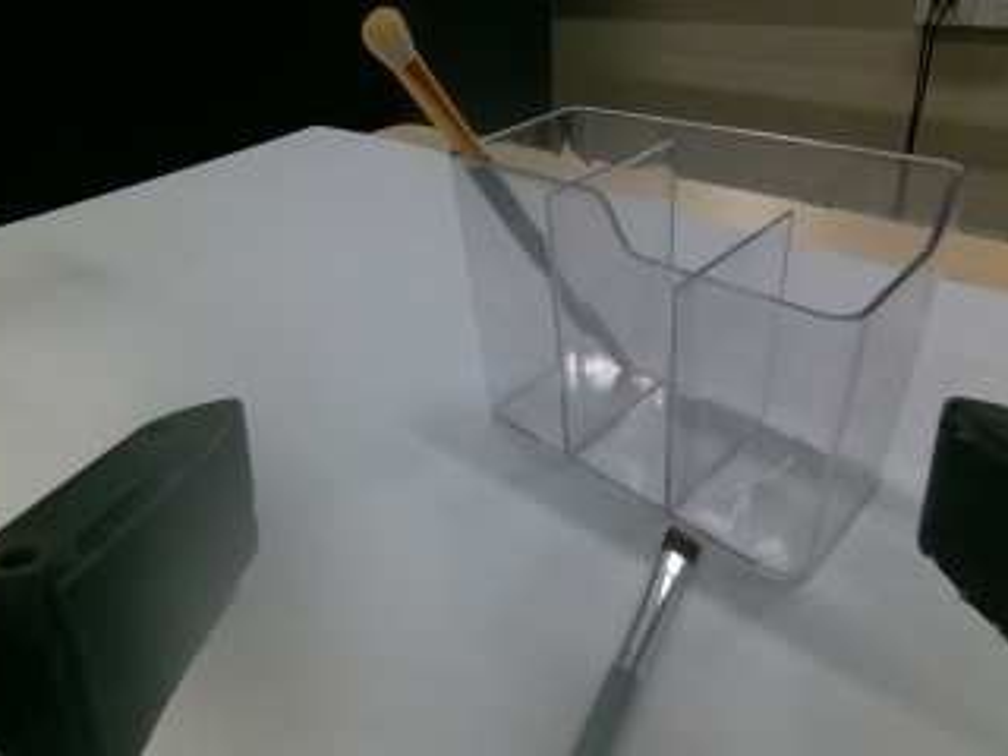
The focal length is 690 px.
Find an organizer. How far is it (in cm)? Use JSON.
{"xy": [603, 212], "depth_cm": 17.0}
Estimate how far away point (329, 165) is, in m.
0.538
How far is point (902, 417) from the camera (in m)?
0.238
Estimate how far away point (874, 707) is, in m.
0.157
